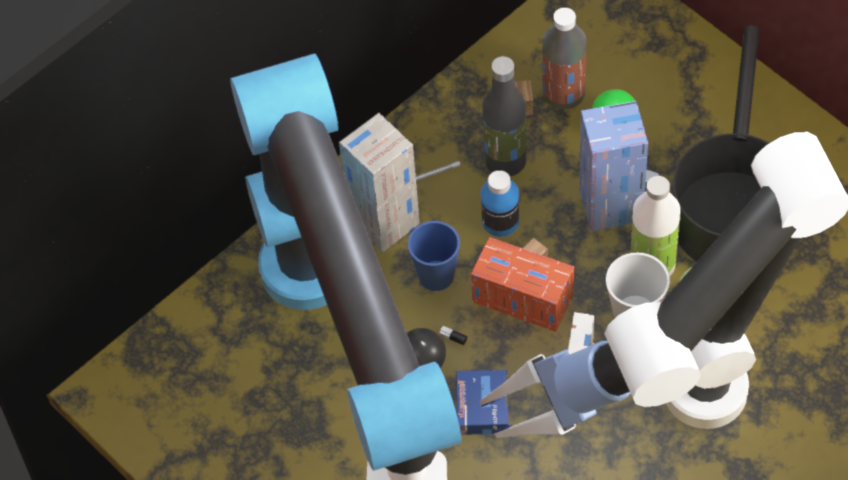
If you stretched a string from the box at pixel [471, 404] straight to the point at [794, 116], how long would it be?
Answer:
0.66 meters.
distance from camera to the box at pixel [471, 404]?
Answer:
3.23 meters.
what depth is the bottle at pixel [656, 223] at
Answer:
3.23 meters.
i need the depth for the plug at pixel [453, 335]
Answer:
3.31 meters.
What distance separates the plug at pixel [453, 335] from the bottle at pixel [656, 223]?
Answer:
0.32 meters.
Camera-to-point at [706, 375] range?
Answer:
3.11 meters.
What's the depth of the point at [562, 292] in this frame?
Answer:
3.27 meters.
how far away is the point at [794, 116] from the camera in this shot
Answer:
3.48 meters.
